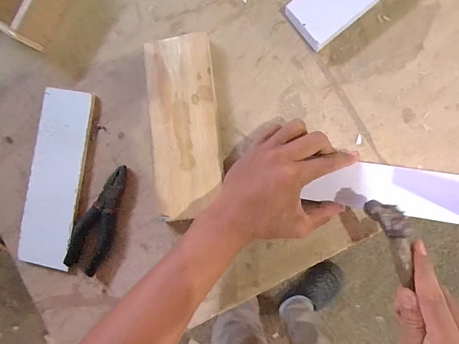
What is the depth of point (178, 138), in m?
0.354
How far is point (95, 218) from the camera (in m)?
0.378
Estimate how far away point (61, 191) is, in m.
0.383
